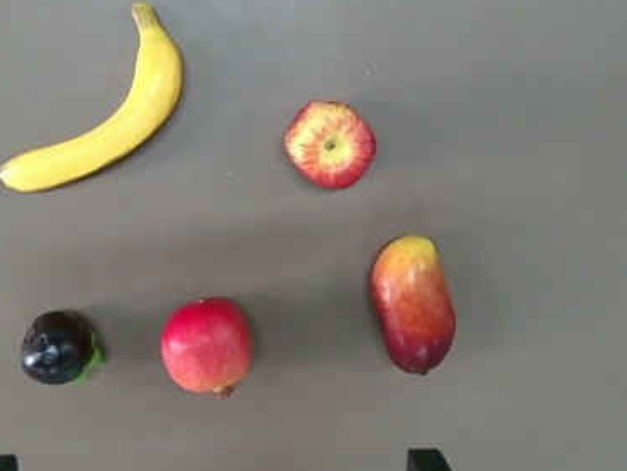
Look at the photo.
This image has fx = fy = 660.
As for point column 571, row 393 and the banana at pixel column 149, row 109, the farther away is point column 571, row 393.
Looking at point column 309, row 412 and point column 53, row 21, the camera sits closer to point column 53, row 21.
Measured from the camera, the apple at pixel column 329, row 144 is 507 mm away.
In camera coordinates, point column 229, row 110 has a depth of 553 mm.
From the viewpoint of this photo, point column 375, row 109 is 563 mm away.
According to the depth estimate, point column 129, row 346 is 598 mm from the camera.
